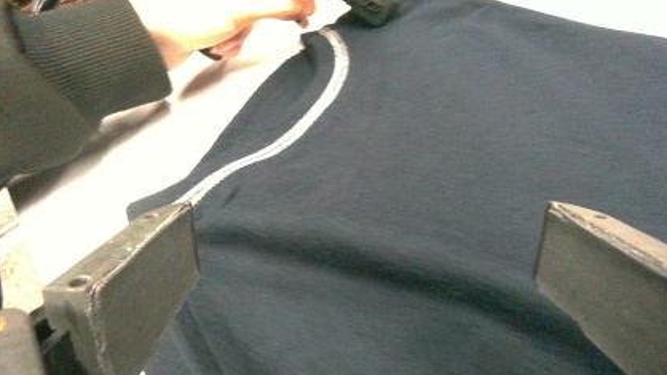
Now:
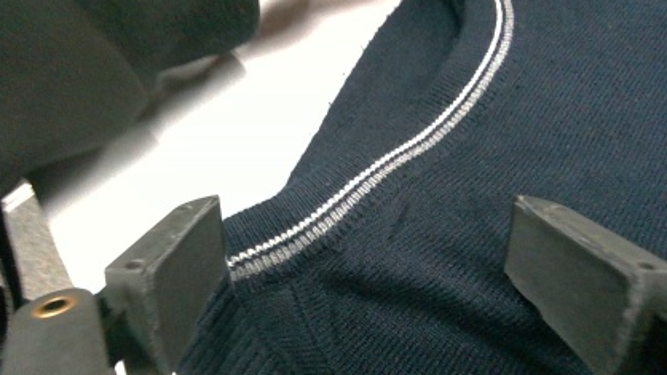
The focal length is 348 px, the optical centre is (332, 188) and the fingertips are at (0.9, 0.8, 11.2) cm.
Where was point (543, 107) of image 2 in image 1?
[349, 131]
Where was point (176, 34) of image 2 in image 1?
[111, 92]
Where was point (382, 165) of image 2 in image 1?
[232, 167]
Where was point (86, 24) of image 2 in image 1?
[50, 88]
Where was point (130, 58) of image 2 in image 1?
[78, 108]
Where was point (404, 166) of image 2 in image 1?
[245, 168]
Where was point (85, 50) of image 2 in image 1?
[48, 103]
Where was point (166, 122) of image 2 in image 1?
[113, 147]
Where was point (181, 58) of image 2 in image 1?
[116, 107]
